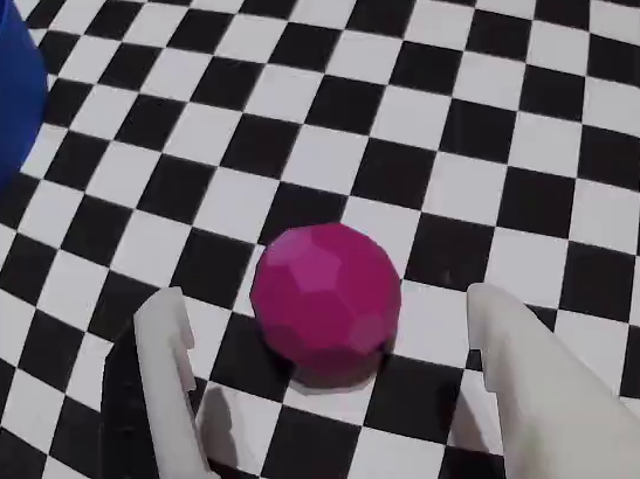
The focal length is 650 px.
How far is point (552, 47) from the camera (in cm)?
20.5
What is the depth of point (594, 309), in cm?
16.0
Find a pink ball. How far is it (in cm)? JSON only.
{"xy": [327, 285], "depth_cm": 12.8}
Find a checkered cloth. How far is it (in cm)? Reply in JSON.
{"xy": [503, 96], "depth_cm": 19.4}
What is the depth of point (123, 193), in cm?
17.4
